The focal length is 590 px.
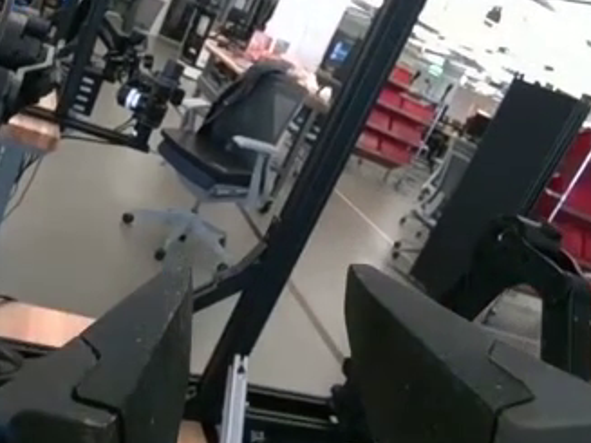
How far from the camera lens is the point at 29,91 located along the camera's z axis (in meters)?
0.438

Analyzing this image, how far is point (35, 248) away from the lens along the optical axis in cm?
254.0

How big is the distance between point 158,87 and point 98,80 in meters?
0.771

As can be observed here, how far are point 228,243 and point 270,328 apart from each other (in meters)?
0.891

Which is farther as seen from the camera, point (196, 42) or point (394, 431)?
point (196, 42)

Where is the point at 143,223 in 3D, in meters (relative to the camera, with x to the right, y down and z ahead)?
(-0.882, 0.010, 3.307)

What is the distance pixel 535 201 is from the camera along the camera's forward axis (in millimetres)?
4055

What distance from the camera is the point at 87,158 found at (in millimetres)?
3850

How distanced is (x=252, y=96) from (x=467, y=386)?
3.375 meters

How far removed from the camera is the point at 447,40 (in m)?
5.233

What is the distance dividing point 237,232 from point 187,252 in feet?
2.201

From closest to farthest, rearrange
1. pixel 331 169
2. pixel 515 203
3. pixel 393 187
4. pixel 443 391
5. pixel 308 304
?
pixel 443 391 → pixel 331 169 → pixel 308 304 → pixel 515 203 → pixel 393 187

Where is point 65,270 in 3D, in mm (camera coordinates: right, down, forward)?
(-1020, 218, 2506)

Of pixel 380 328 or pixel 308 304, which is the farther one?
pixel 308 304

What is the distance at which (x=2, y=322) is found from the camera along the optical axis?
0.738m

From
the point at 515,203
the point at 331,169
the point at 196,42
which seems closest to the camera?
the point at 331,169

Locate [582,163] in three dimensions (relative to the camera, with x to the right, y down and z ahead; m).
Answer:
(2.020, -0.420, 4.404)

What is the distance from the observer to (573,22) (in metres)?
4.759

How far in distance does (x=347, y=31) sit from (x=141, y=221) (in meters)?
2.546

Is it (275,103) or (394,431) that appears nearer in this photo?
(394,431)

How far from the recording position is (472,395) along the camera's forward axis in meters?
0.067

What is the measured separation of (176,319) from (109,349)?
15mm

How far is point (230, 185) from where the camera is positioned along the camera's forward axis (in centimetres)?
317.8
